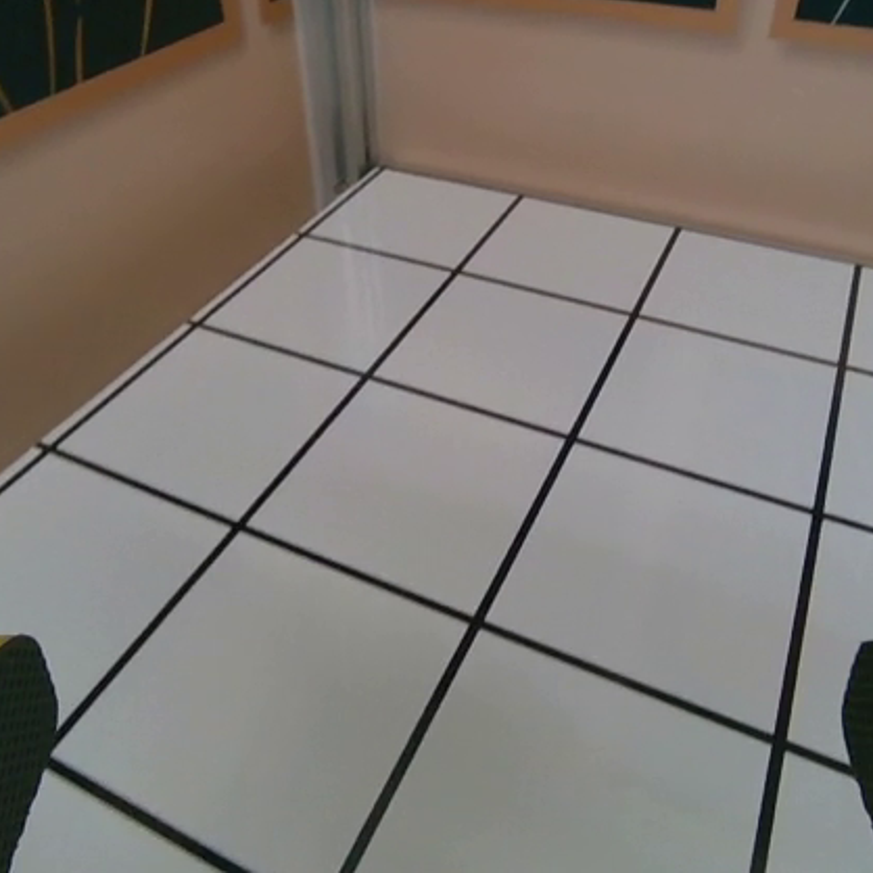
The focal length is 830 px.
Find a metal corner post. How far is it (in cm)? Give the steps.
Position in the image: (333, 19)
Endpoints: (297, 39), (370, 36)
Size in the image = sqrt((370 - 297)**2 + (39 - 36)**2) = 73 px
Physical size ~ 4.9 cm
Distance = focal length * physical size / size in the image = 830 * 4.9 / 73 = 55.7 cm
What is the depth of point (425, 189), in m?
0.54
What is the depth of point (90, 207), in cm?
40.2
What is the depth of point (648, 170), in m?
0.51
